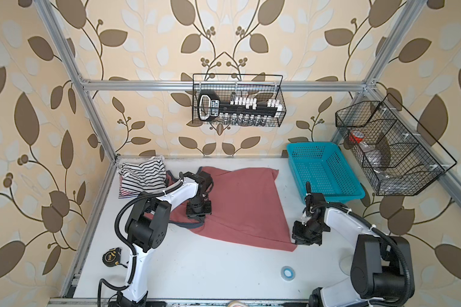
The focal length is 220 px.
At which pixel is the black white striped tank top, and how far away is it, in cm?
(139, 178), 105.0 cm
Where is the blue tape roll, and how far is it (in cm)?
(288, 274), 84.2 cm
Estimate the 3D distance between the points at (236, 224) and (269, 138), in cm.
50.8
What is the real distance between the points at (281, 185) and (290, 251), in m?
0.34
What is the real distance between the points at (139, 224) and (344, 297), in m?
0.55
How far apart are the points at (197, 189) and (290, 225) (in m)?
0.49
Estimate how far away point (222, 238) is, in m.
0.93
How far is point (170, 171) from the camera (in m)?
1.15
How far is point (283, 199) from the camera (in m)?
1.05
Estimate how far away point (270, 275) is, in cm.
84.5
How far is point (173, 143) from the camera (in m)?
1.20
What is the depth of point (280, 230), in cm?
95.6
